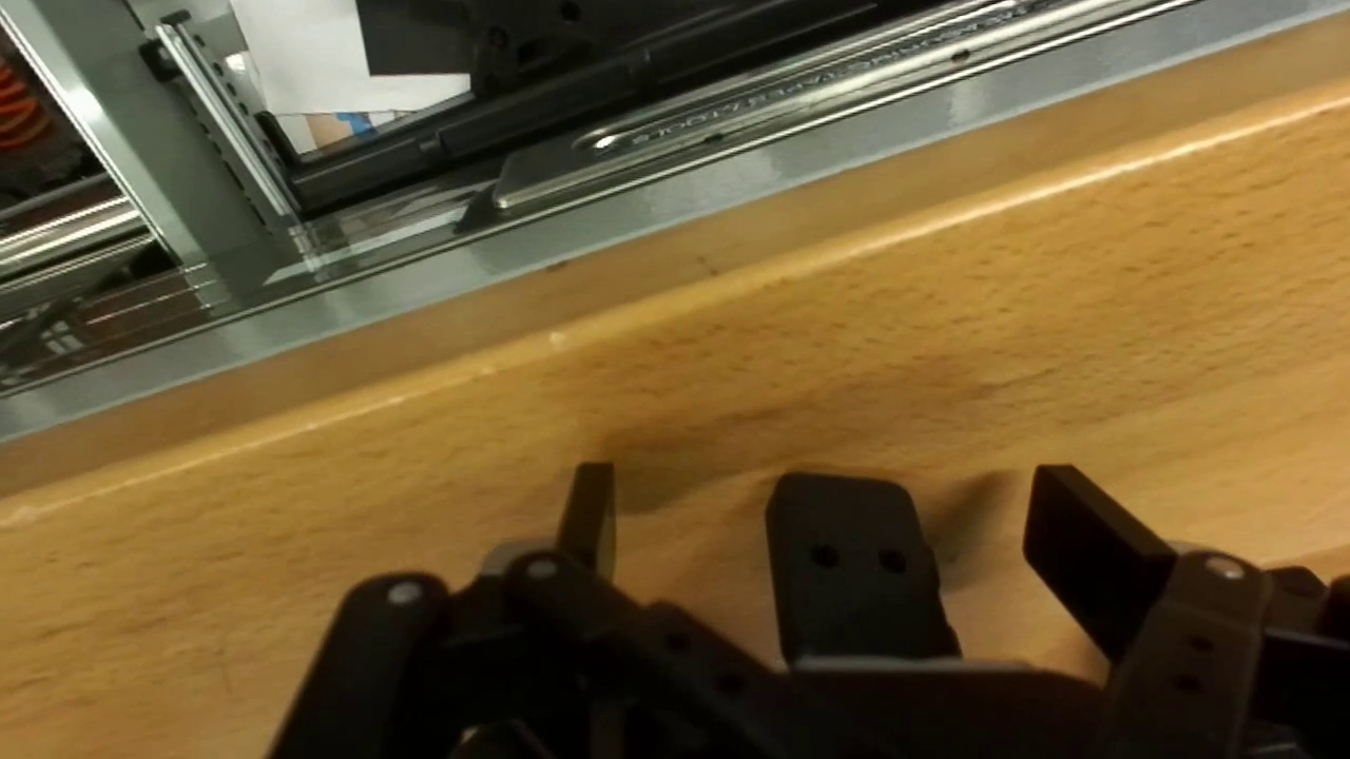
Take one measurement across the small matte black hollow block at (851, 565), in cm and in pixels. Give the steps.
True size ≈ 3.3 cm
Opposite edges: (772, 573), (935, 558)
Apparent size = √((935 − 772)² + (573 − 558)²) = 164 px
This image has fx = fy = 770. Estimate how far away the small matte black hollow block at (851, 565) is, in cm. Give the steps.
Distance from the camera = focal length × true size / apparent size = 770 × 3.3 / 164 = 15.5 cm
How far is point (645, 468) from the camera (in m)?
0.164
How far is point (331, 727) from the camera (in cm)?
8.3
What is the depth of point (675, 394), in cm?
15.5
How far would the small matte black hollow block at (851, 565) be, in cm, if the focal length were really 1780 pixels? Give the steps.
Distance from the camera = focal length × true size / apparent size = 1780 × 3.3 / 164 = 35.8 cm
